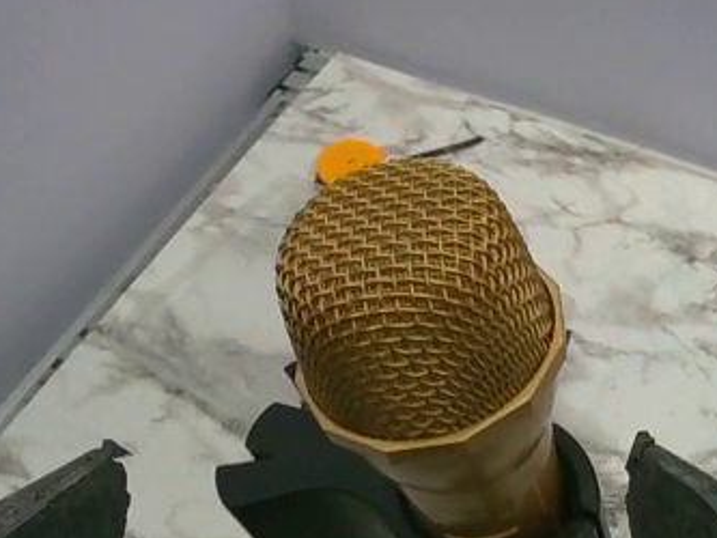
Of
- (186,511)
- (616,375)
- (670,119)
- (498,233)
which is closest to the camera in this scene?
(498,233)

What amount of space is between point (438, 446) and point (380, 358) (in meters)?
0.02

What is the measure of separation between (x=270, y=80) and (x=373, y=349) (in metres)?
0.74

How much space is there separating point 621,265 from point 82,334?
16.27 inches

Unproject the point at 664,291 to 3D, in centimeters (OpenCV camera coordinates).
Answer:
(23.2, 1.7, 63.2)

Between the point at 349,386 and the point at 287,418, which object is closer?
the point at 349,386

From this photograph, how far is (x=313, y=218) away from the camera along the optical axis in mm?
141

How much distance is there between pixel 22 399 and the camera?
613 mm

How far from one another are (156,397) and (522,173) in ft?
1.14

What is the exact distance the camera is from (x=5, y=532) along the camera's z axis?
0.348 ft

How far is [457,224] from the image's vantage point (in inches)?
5.15

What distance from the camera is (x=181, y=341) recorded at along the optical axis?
2.054 ft

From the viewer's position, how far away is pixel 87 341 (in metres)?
0.63

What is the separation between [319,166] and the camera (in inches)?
27.77

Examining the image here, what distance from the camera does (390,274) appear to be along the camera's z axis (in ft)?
0.42

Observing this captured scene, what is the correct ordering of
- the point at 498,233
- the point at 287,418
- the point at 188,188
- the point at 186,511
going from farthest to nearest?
1. the point at 188,188
2. the point at 186,511
3. the point at 287,418
4. the point at 498,233

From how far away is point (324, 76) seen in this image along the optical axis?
0.81 m

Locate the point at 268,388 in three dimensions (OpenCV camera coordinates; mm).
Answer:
(-63, 85, 595)

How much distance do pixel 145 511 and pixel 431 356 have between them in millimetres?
463

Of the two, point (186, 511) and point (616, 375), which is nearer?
point (186, 511)

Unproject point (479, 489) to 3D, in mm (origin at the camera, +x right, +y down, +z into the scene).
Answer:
(23, 41, 155)

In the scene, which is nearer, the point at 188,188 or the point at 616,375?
the point at 616,375
